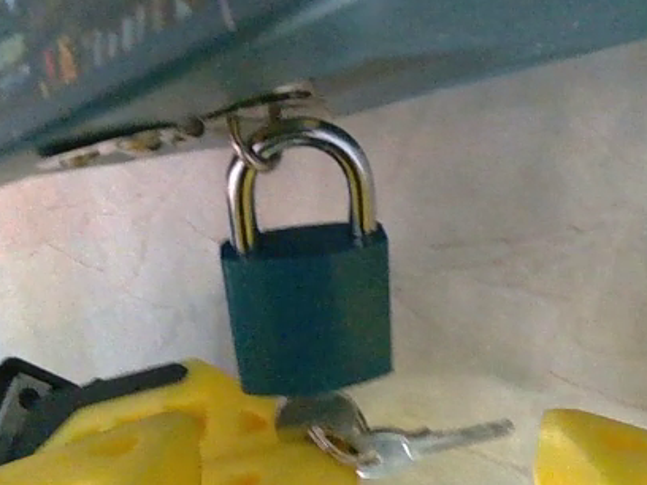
Depth-wise, which is further back, the padlock at (x=306, y=303) or the spot at pixel (x=181, y=13)? Answer in JSON.
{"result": "padlock at (x=306, y=303)"}
Guess how far the spare key at (x=468, y=433) is from the lens. (in centimetres) Answer in JSON.
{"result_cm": 12.7}
Determine whether the spot at pixel (x=81, y=11) is positioned farther from the camera than the spot at pixel (x=628, y=110). Answer in JSON.
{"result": false}
In this picture, how far from the camera is the spot at pixel (x=330, y=400)? (in centimetres) Answer in JSON.
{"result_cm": 11.4}
Is the spot at pixel (x=554, y=422) at a shallower depth than the spot at pixel (x=409, y=373)? Answer in JSON.
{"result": true}
Camera distance of the spot at pixel (x=636, y=319)? (in centimetres) Answer in JSON.
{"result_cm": 9.6}
How far apart are the spare key at (x=468, y=433) and the padlock at (x=306, y=303) in real space, point to point? (in centimetres) Answer in JSON.
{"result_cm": 5.7}
